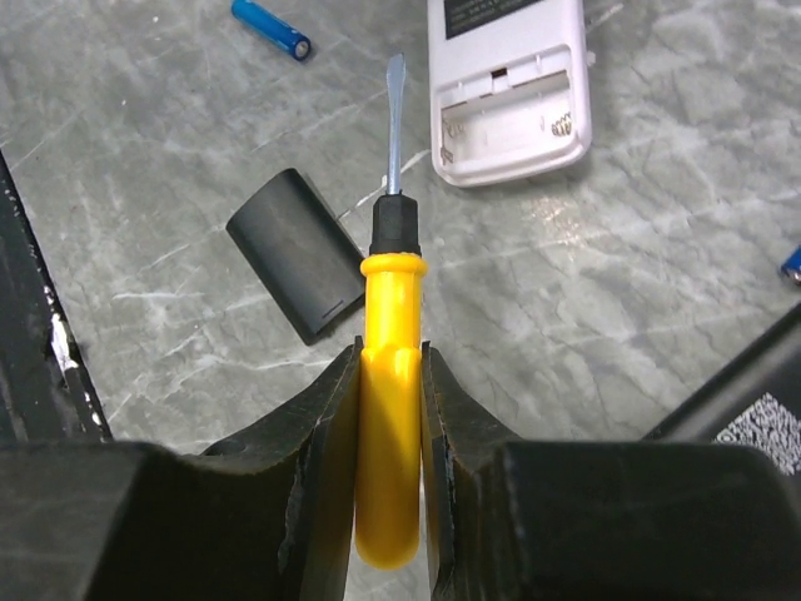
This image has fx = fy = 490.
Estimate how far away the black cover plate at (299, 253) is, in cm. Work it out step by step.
Actual span ≈ 3.9 cm
Opposite edges: (262, 282), (341, 226)
Span in pixels = √((341 − 262)² + (282 − 226)²) = 97 px
Distance from the camera = focal length × actual span / span in pixels = 490 × 3.9 / 97 = 19.7 cm
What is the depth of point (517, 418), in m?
0.170
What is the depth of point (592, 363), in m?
0.164
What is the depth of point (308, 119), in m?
0.209
